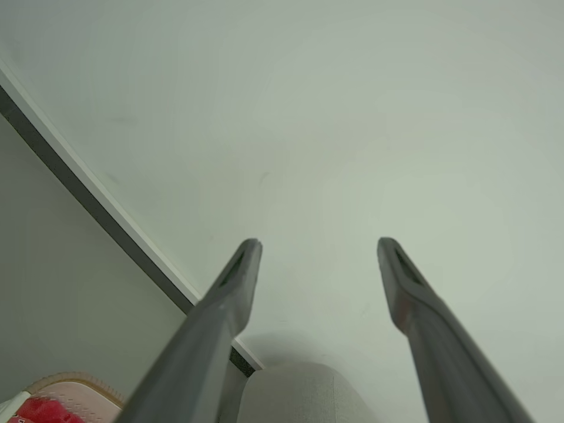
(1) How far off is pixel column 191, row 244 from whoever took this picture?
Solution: The camera depth at pixel column 191, row 244 is 664 mm.
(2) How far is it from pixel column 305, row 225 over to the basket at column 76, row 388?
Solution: The straight-line distance between pixel column 305, row 225 and the basket at column 76, row 388 is 442 mm.
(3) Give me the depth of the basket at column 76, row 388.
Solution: From the lens, the basket at column 76, row 388 is about 362 mm away.
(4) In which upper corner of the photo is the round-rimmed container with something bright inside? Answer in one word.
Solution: Lower-left
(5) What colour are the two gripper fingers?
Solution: Dark grey
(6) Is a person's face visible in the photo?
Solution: No, there is no face.
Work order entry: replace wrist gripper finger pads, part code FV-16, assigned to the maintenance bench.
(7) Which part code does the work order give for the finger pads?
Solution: The part code for the finger pads is FV-16.
